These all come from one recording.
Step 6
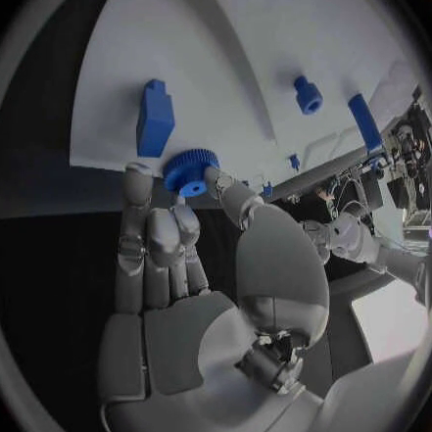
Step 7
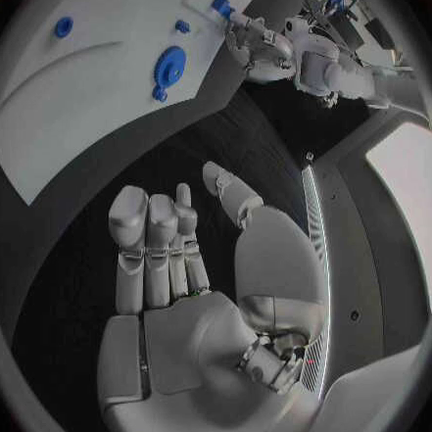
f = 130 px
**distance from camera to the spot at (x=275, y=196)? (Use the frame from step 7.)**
51.1 in.

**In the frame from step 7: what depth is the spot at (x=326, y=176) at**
74.6 in.

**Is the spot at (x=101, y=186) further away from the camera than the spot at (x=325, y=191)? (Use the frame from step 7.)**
No.

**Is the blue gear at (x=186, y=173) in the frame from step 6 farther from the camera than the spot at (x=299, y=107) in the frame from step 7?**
No.

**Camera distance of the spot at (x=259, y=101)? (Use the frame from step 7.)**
81.6 in.

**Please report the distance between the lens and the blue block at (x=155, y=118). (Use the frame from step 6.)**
1.7 in.

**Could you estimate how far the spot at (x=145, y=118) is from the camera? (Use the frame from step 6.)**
1.7 in.

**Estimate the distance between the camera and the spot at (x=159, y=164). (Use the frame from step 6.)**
4.6 in.

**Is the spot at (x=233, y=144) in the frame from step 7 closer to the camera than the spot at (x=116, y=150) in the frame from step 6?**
No.

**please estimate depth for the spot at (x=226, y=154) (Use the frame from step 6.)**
5.5 in.

